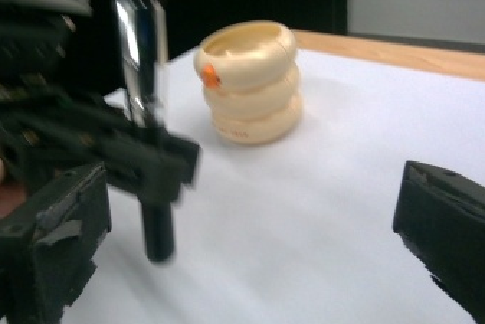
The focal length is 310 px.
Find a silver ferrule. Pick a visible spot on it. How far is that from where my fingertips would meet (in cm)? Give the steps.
Where the fingertips would meet: at (245, 179), depth: about 11.2 cm
Silver ferrule: at (140, 13), depth: about 13.9 cm
Ahead = object depth - fingertip depth = 13.9 - 11.2 = 2.7 cm
Right of the fingertips: about -4.5 cm
Down from the fingertips: about -7.2 cm
Distance = sqrt(ahead^2 + right^2 + down^2) = sqrt(2.7^2 + (-4.5)^2 + (-7.2)^2) = 8.9 cm
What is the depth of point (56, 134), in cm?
14.2
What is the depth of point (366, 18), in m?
1.781
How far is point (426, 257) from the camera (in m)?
0.078
